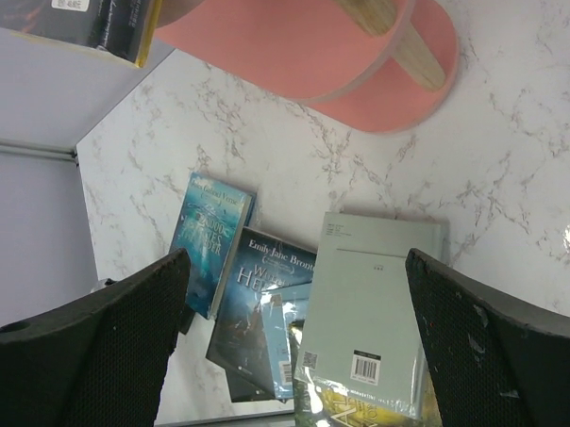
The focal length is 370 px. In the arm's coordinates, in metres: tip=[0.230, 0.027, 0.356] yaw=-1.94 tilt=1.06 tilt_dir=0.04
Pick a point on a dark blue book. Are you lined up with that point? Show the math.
Dark blue book: pixel (267, 263)
Spot straight below the gripper: (465, 235)
Gap right in the image ≈ -0.267 m
Gap up in the image ≈ -0.043 m
Image right, in the arm's axes = (cos(yaw), sin(yaw)) = (cos(-1.94), sin(-1.94)) = (-0.361, -0.933)
Image up, in the arm's axes = (-sin(yaw), cos(yaw)) = (0.933, -0.361)
Move = gap right * image right + gap up * image up = -0.267 * (-0.361, -0.933) + (-0.043) * (0.933, -0.361) = (0.056, 0.265) m
Goal = tip + move = (0.230, 0.027) + (0.056, 0.265) = (0.286, 0.292) m
Length of the move = sqrt(0.056^2 + 0.265^2) = 0.271 m
Lined up (within 0.02 m)? 0.271 >= 0.02, so no
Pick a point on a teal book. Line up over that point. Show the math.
Teal book: pixel (284, 306)
Spot straight below the gripper: (465, 235)
Gap right in the image ≈ -0.230 m
Gap up in the image ≈ -0.101 m
Image right, in the arm's axes = (cos(yaw), sin(yaw)) = (cos(-1.94), sin(-1.94)) = (-0.361, -0.933)
Image up, in the arm's axes = (-sin(yaw), cos(yaw)) = (0.933, -0.361)
Move = gap right * image right + gap up * image up = -0.230 * (-0.361, -0.933) + (-0.101) * (0.933, -0.361) = (-0.011, 0.251) m
Goal = tip + move = (0.230, 0.027) + (-0.011, 0.251) = (0.219, 0.278) m
Length of the move = sqrt((-0.011)^2 + 0.251^2) = 0.251 m
Lined up already (within 0.02 m)? 0.251 >= 0.02, so no
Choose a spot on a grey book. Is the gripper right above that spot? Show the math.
Grey book: pixel (361, 351)
Spot straight below the gripper: (465, 235)
Gap right in the image ≈ -0.105 m
Gap up in the image ≈ -0.135 m
Image right, in the arm's axes = (cos(yaw), sin(yaw)) = (cos(-1.94), sin(-1.94)) = (-0.361, -0.933)
Image up, in the arm's axes = (-sin(yaw), cos(yaw)) = (0.933, -0.361)
Move = gap right * image right + gap up * image up = -0.105 * (-0.361, -0.933) + (-0.135) * (0.933, -0.361) = (-0.088, 0.147) m
Goal = tip + move = (0.230, 0.027) + (-0.088, 0.147) = (0.142, 0.174) m
Length of the move = sqrt((-0.088)^2 + 0.147^2) = 0.171 m
Lined up (within 0.02 m)? 0.171 >= 0.02, so no
